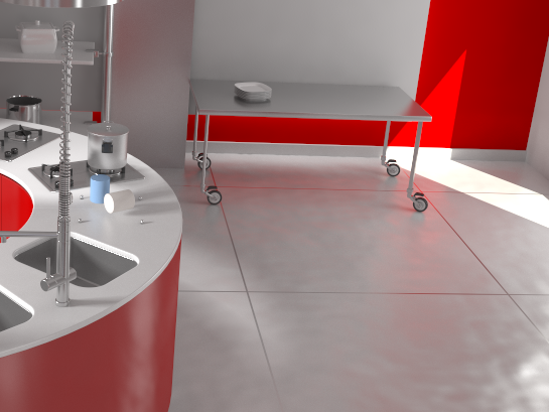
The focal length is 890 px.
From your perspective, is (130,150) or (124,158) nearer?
(124,158)

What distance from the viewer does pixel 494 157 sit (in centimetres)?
737

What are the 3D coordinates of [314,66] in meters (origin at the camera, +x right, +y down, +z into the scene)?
(0.29, -1.01, 6.50)

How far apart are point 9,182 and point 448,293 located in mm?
2576

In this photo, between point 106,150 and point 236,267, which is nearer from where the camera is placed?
point 106,150

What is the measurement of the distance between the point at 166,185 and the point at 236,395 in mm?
992

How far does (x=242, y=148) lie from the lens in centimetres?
696

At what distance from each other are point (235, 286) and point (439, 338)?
112cm

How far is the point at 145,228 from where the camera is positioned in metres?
3.52

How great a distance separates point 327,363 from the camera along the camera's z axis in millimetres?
4398

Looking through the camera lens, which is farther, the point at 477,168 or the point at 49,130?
the point at 477,168

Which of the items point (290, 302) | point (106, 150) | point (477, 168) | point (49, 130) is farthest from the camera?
point (477, 168)

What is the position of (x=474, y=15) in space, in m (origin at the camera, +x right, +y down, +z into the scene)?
(1.52, -1.45, 6.87)

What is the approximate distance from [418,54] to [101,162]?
11.1ft

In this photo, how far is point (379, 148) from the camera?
7165mm

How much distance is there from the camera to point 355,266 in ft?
17.7

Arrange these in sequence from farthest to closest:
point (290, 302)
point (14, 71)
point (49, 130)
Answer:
point (14, 71) → point (290, 302) → point (49, 130)

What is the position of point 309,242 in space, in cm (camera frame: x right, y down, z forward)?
(22, 22, 562)

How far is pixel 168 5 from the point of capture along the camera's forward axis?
606cm

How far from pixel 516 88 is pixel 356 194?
1745 millimetres

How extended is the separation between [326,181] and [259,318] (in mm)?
2090

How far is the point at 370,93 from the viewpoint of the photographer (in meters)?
6.39

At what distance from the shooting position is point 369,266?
17.7 feet
